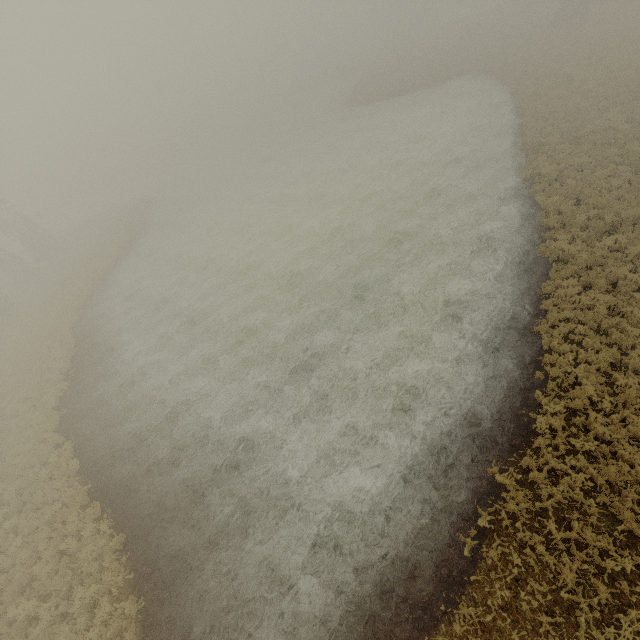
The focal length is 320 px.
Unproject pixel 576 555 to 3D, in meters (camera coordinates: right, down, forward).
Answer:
(6.19, 5.69, 7.73)

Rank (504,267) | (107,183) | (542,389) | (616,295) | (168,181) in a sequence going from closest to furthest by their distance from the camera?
(542,389)
(616,295)
(504,267)
(168,181)
(107,183)

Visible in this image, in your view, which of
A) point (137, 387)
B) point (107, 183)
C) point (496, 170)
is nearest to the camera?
point (137, 387)

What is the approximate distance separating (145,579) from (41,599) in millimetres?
3661

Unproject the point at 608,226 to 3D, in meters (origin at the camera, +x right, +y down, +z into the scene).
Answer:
(13.30, -4.31, 14.75)

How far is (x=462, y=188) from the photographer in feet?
71.5

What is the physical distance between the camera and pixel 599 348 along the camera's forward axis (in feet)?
36.4

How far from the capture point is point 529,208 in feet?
58.0

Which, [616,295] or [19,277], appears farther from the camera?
[19,277]

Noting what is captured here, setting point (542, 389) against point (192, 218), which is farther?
point (192, 218)

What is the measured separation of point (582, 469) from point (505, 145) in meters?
23.1

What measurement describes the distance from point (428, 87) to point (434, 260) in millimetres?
34263

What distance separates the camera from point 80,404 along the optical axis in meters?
19.2

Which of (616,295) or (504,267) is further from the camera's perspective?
(504,267)

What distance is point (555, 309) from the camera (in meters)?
12.2

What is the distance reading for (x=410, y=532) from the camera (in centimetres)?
954

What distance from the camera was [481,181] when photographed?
21484 mm

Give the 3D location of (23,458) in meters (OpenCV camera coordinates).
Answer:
(-15.61, 7.29, 16.84)

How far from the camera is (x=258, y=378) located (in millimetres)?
16031
